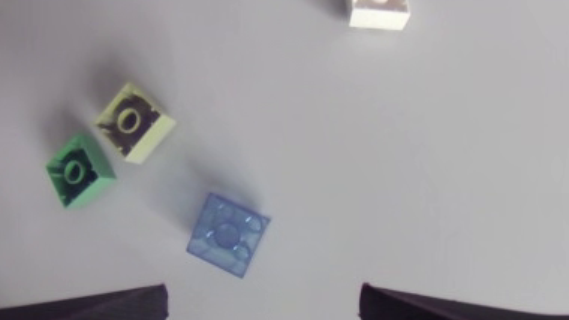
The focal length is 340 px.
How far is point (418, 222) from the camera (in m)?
0.17
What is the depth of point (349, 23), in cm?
16.7
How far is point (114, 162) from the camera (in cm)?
18.9
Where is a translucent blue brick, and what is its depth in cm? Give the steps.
Pixel: (226, 235)
Opposite edges: (196, 221), (256, 248)
Size in the image = sqrt((256 - 196)**2 + (248 - 221)**2) = 66 px
Actual size ~ 3.1 cm
Depth = focal length * actual size / size in the image = 340 * 3.1 / 66 = 16.0 cm
